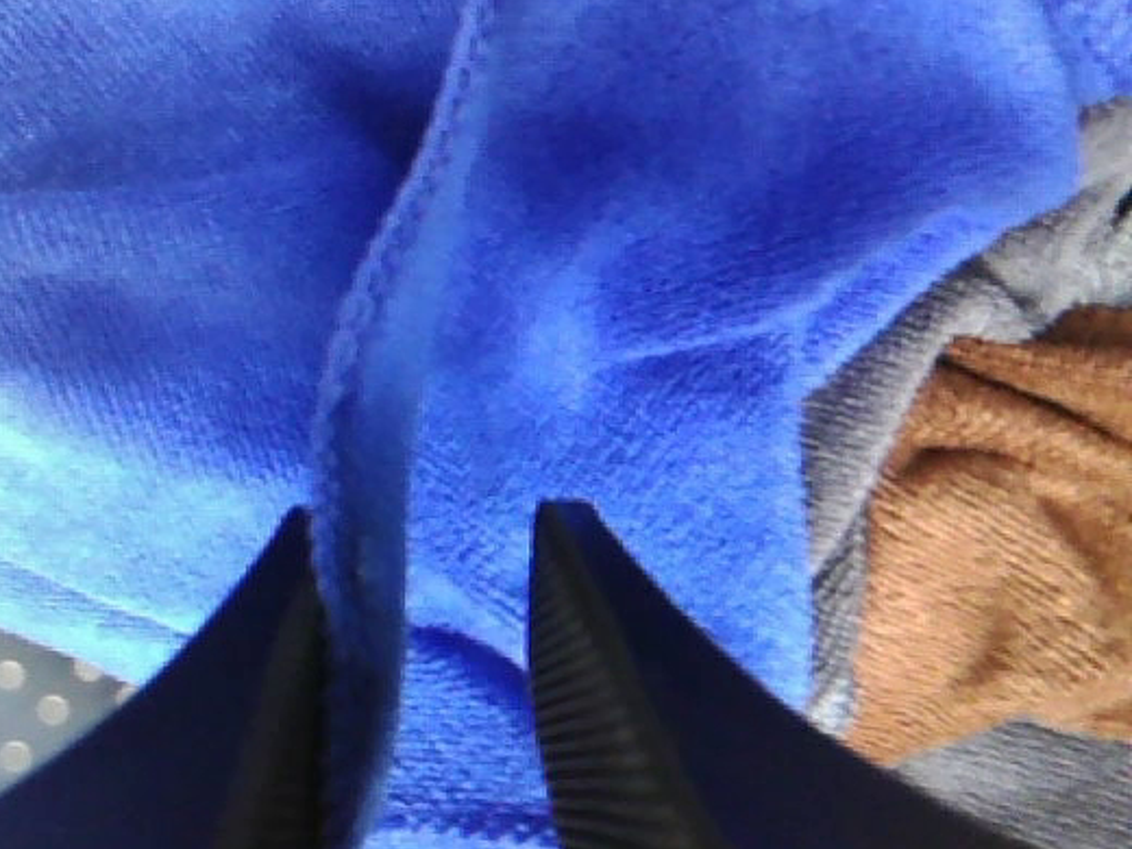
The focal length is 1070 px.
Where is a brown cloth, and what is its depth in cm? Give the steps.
Location: (998, 586)
Edge pixels: (989, 342), (989, 726)
Apparent size = 726 - 342 = 384 px
Physical size: about 5.3 cm
Depth = focal length * physical size / apparent size = 1070 * 5.3 / 384 = 14.8 cm
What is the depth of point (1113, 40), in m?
0.111
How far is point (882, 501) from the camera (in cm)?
15.3
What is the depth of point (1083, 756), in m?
0.157
